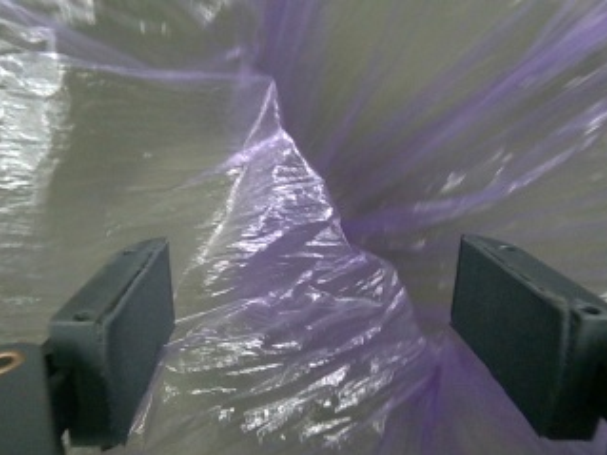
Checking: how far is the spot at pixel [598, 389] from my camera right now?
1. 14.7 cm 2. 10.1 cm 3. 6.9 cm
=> 3. 6.9 cm
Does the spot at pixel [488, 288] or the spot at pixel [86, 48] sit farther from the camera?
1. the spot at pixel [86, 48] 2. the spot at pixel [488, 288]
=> 1. the spot at pixel [86, 48]
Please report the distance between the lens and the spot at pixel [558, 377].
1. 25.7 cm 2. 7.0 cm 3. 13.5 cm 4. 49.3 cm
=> 2. 7.0 cm
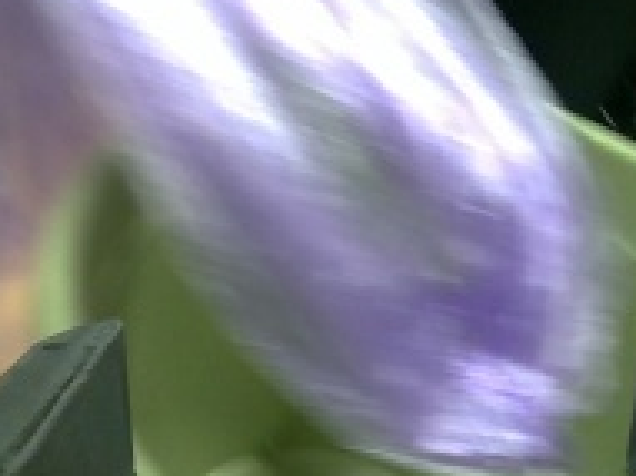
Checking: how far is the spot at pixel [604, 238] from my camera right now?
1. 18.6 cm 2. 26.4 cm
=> 2. 26.4 cm
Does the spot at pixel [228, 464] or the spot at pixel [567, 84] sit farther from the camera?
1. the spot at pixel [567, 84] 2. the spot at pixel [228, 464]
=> 1. the spot at pixel [567, 84]
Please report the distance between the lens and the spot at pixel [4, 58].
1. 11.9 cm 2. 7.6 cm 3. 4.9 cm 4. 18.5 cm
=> 4. 18.5 cm
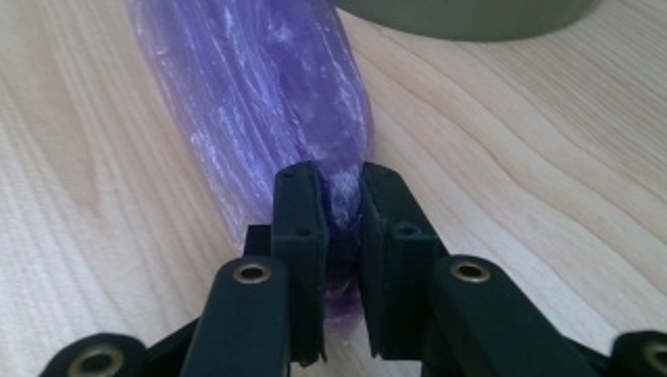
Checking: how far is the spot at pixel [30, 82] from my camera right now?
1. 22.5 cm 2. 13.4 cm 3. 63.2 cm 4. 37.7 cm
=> 2. 13.4 cm
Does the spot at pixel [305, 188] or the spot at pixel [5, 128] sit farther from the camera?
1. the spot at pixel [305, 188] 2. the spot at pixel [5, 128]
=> 2. the spot at pixel [5, 128]
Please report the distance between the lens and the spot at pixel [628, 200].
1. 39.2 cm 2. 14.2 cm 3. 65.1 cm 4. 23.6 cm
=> 2. 14.2 cm
